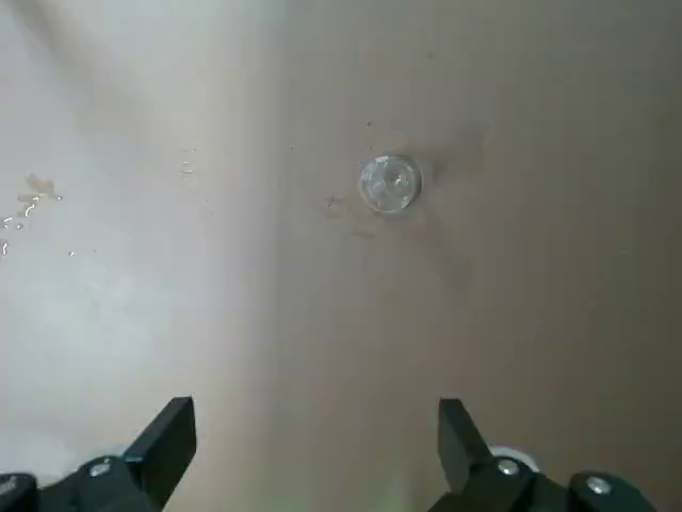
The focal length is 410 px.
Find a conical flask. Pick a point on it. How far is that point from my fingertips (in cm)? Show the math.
Where the fingertips would meet: at (319, 402), depth ≈ 15.6 cm
Conical flask: at (391, 185), depth ≈ 63.0 cm
Ahead = object depth - fingertip depth = 63.0 - 15.6 = 47.4 cm
Right of the fingertips ≈ 8.3 cm
Down from the fingertips ≈ -16.5 cm
Total distance = √(ahead² + right² + down²) = √(47.4² + 8.3² + (-16.5)²) = 50.9 cm
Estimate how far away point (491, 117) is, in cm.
61.6
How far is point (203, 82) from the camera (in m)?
0.623
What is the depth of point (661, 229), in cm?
62.6
